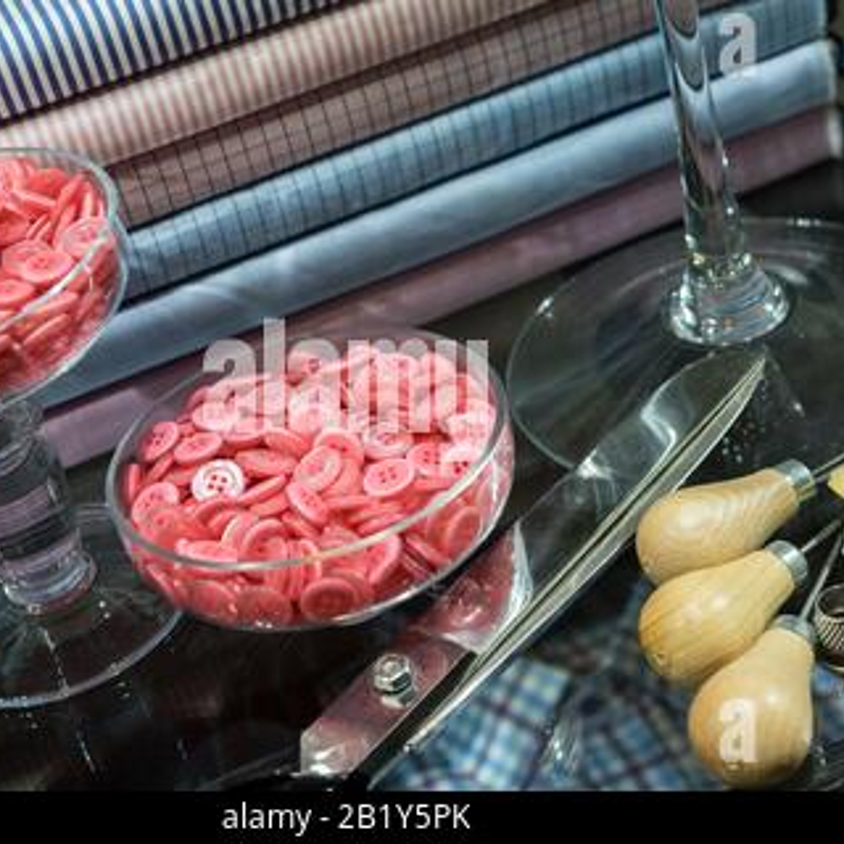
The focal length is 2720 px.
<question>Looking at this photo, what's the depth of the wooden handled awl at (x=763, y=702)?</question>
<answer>The camera is 718 millimeters from the wooden handled awl at (x=763, y=702).</answer>
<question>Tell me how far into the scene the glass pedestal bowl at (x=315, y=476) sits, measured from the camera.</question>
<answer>795 millimeters, roughly.</answer>
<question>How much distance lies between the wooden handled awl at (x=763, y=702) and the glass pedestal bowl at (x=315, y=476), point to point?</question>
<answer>Estimated: 153 millimeters.</answer>
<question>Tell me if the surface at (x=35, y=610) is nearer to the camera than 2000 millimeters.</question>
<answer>yes</answer>
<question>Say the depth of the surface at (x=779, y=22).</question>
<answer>943 millimeters or so.</answer>
